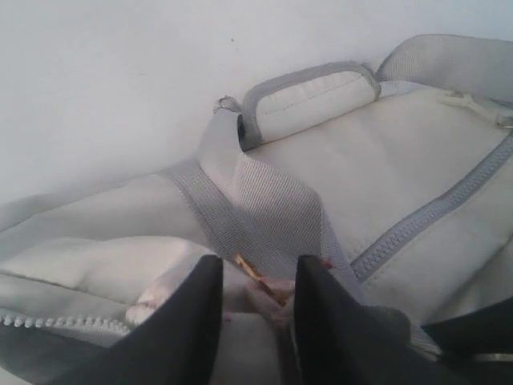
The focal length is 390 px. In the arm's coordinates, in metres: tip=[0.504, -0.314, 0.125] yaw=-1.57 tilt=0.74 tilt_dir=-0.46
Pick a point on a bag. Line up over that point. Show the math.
Bag: pixel (409, 170)
Going straight down, the gripper lands at: (252, 280)
Gap right in the image ≈ 0.124 m
Gap up in the image ≈ 0.068 m
Image right, in the arm's axes = (cos(yaw), sin(yaw)) = (cos(-1.57), sin(-1.57)) = (0.001, -1.000)
Image up, in the arm's axes = (-sin(yaw), cos(yaw)) = (1.000, 0.001)
Move = gap right × image right + gap up × image up = 0.124 × (0.001, -1.000) + 0.068 × (1.000, 0.001) = (0.068, -0.124) m
Goal = tip + move = (0.504, -0.314) + (0.068, -0.124) = (0.572, -0.438) m
Distance to move = √(0.068² + (-0.124)²) = 0.141 m
Lined up before the move (within 0.02 m)? 0.141 ≥ 0.02, so no
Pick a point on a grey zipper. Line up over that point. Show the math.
Grey zipper: pixel (409, 228)
Going straight down, the gripper lands at: (252, 280)
Gap right in the image ≈ 0.106 m
Gap up in the image ≈ 0.030 m
Image right, in the arm's axes = (cos(yaw), sin(yaw)) = (cos(-1.57), sin(-1.57)) = (0.001, -1.000)
Image up, in the arm's axes = (-sin(yaw), cos(yaw)) = (1.000, 0.001)
Move = gap right × image right + gap up × image up = 0.106 × (0.001, -1.000) + 0.030 × (1.000, 0.001) = (0.030, -0.106) m
Goal = tip + move = (0.504, -0.314) + (0.030, -0.106) = (0.534, -0.420) m
Distance to move = √(0.030² + (-0.106)²) = 0.110 m
Lined up before the move (within 0.02 m)? 0.110 ≥ 0.02, so no
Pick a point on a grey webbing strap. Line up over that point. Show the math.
Grey webbing strap: pixel (473, 66)
Going straight down, the gripper lands at: (252, 280)
Gap right in the image ≈ 0.174 m
Gap up in the image ≈ 0.142 m
Image right, in the arm's axes = (cos(yaw), sin(yaw)) = (cos(-1.57), sin(-1.57)) = (0.001, -1.000)
Image up, in the arm's axes = (-sin(yaw), cos(yaw)) = (1.000, 0.001)
Move = gap right × image right + gap up × image up = 0.174 × (0.001, -1.000) + 0.142 × (1.000, 0.001) = (0.142, -0.174) m
Goal = tip + move = (0.504, -0.314) + (0.142, -0.174) = (0.646, -0.488) m
Distance to move = √(0.142² + (-0.174)²) = 0.225 m
Lined up before the move (within 0.02 m)? 0.225 ≥ 0.02, so no
